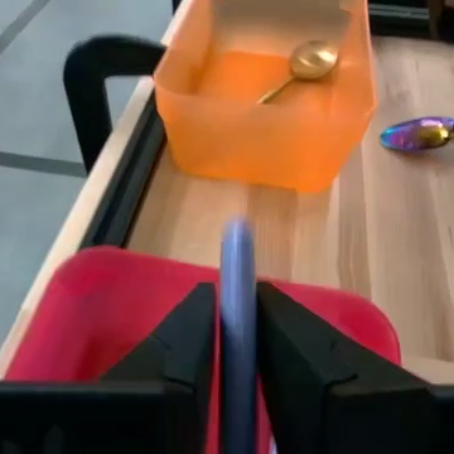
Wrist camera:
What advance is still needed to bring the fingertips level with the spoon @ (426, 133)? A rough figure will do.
20 cm
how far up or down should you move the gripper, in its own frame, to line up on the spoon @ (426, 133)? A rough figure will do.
2 cm up
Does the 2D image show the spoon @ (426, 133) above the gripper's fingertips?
Yes
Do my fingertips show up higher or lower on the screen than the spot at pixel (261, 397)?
Higher
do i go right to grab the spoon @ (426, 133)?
Yes
